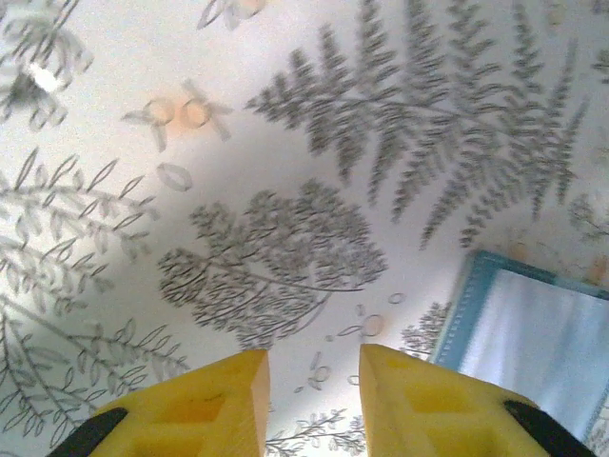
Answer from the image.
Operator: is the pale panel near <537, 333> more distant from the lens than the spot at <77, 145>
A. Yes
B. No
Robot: A.
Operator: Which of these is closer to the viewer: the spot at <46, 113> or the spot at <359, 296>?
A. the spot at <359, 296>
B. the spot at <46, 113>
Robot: B.
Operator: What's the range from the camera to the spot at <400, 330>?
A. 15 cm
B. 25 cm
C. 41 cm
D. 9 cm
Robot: A.
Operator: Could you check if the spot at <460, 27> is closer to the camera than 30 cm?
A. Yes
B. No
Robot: A.
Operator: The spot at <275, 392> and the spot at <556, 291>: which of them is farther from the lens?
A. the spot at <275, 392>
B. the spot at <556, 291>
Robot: B.
